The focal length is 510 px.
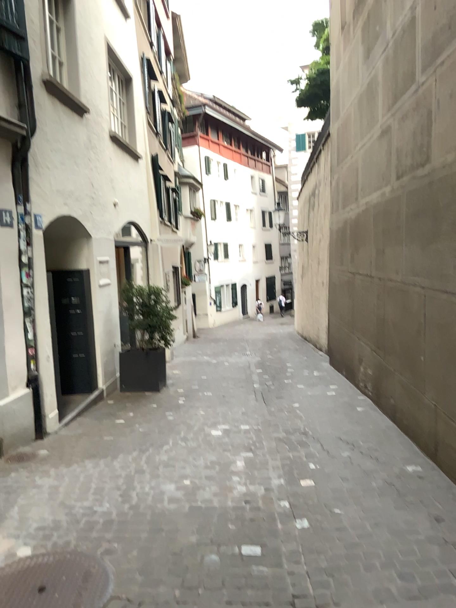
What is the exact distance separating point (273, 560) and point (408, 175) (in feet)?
10.8

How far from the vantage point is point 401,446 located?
442cm

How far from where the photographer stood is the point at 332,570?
264 cm

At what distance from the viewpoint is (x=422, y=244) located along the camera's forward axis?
4148mm

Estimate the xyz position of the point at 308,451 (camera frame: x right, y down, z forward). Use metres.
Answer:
(0.70, 1.32, 4.47)

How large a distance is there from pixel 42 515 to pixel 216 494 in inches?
46.2

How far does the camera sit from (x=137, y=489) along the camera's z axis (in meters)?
3.74

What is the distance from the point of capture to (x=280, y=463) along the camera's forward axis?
4.22 metres

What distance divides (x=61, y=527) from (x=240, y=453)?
5.69 feet

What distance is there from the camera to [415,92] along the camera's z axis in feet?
13.8

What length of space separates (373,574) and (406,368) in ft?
7.81

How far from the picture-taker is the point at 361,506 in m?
3.35

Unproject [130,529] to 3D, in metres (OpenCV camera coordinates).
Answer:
(-0.61, 1.40, 3.12)

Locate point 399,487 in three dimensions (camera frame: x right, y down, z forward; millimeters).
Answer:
(1211, 1315, 3607)

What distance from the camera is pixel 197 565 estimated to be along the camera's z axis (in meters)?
2.73

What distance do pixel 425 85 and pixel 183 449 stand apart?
12.0 feet

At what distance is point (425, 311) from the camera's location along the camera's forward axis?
4.15m
